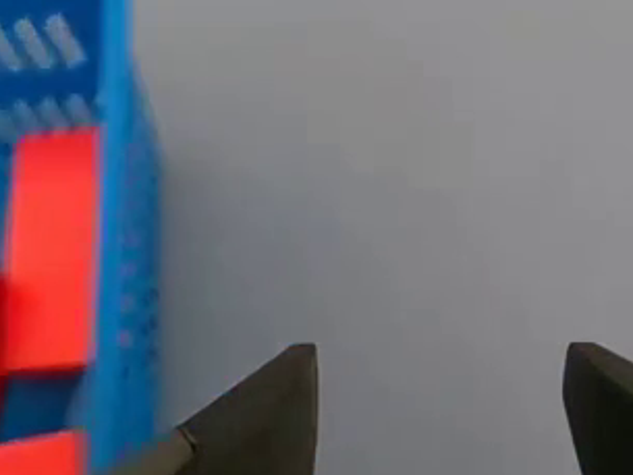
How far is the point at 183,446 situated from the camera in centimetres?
7.0

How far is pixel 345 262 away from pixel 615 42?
104 millimetres

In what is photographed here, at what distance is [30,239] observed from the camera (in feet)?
0.553

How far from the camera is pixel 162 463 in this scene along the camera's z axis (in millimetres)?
66

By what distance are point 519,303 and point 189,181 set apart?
0.320ft

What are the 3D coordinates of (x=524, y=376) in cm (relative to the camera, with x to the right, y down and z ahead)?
(5.3, 3.5, 16.4)

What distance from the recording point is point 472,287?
0.570 ft

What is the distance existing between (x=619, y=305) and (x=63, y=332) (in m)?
0.137

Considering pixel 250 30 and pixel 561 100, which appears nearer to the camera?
pixel 561 100

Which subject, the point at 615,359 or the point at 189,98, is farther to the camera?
the point at 189,98

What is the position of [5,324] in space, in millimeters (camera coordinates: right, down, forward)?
(-73, 21, 165)

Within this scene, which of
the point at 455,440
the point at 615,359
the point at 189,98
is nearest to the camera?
the point at 615,359

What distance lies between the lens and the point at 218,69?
206mm

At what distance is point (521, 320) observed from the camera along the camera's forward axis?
16.9 centimetres

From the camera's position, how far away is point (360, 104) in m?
0.196

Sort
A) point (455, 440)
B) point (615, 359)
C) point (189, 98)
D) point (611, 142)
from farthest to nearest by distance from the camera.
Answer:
point (189, 98) > point (611, 142) > point (455, 440) > point (615, 359)

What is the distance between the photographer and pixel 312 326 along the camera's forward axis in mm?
176

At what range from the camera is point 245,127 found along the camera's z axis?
19.8 cm

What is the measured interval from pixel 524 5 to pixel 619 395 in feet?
0.498

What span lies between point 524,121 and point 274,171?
0.072m

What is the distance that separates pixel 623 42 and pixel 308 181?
0.336ft

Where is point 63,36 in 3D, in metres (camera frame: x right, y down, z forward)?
(-0.057, -0.046, 0.159)
